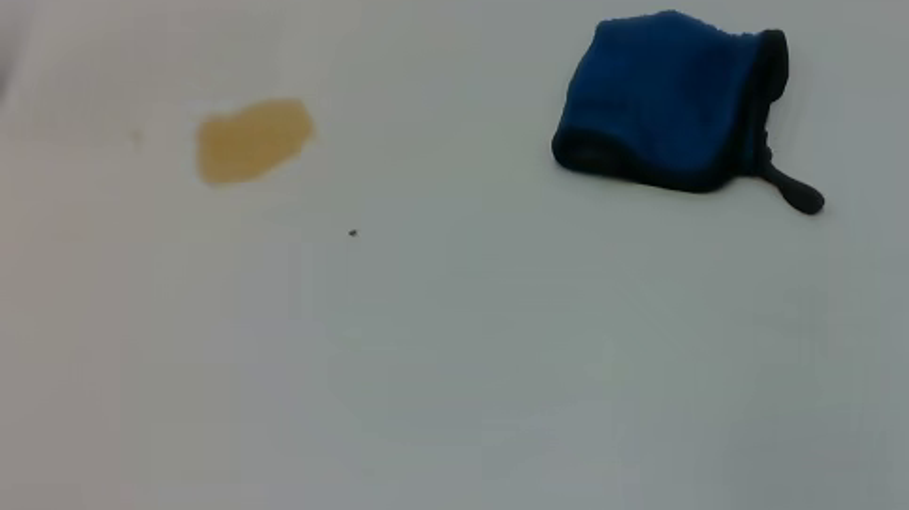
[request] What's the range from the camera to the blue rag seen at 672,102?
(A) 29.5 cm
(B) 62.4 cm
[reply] (B) 62.4 cm
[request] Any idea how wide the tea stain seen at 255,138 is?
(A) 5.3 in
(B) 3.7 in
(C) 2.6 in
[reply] (C) 2.6 in
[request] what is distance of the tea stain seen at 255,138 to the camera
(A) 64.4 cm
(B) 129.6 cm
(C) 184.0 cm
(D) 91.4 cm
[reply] (A) 64.4 cm
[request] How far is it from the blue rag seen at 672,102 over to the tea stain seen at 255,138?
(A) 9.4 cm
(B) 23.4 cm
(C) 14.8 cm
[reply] (B) 23.4 cm
